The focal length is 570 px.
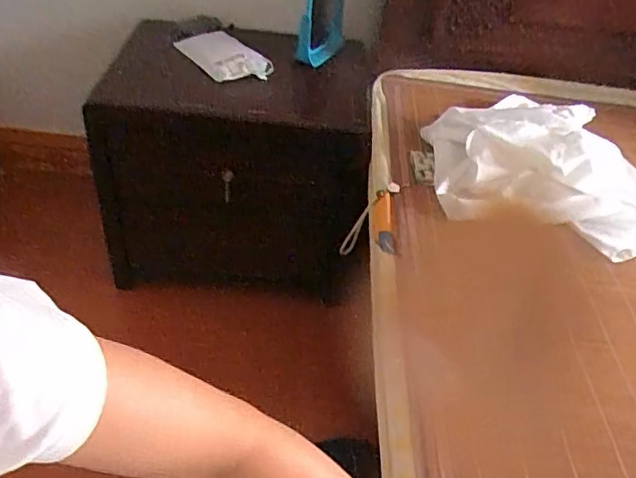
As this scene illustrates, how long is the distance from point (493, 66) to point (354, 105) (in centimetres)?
42.8

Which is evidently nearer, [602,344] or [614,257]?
[602,344]

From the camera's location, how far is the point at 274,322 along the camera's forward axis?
118.9 centimetres

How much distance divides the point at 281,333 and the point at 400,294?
1.618 ft

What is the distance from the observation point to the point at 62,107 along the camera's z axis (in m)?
1.35

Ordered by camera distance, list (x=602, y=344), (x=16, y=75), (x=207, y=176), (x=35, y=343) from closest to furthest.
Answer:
1. (x=35, y=343)
2. (x=602, y=344)
3. (x=207, y=176)
4. (x=16, y=75)

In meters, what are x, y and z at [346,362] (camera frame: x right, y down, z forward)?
(0.057, 0.246, 1.129)

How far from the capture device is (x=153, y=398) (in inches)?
14.32

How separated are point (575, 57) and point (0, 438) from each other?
4.334 ft

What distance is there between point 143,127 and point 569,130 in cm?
75.6

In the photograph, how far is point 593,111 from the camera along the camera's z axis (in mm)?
1085

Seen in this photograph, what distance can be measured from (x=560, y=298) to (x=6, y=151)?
1.31 meters

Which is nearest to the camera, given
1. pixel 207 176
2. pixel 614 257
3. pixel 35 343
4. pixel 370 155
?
pixel 35 343

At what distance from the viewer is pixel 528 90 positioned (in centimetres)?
118.5

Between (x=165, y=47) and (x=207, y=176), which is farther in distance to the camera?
(x=165, y=47)

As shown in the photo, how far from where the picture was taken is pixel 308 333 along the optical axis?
116.2 centimetres

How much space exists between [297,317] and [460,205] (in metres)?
0.45

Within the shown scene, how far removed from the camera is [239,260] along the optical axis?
1.16 metres

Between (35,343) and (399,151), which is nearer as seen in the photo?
(35,343)

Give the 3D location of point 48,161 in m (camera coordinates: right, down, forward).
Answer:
(-0.673, -0.193, 1.420)

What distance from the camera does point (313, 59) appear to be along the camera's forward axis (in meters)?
1.16

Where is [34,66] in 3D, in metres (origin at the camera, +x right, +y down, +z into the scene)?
(-0.663, -0.405, 1.329)

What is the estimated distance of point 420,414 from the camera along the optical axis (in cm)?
61.7
